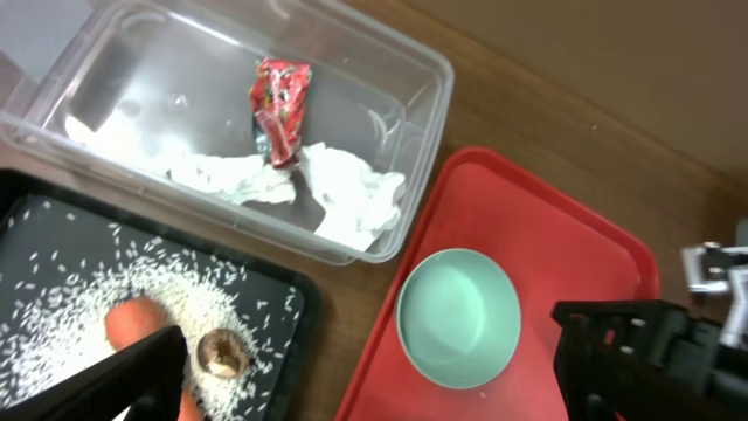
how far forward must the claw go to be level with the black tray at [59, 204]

209 millimeters

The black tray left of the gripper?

Yes

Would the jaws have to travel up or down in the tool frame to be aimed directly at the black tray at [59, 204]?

Down

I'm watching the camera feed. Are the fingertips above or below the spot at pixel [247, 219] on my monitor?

Below

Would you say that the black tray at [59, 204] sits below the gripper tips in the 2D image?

No

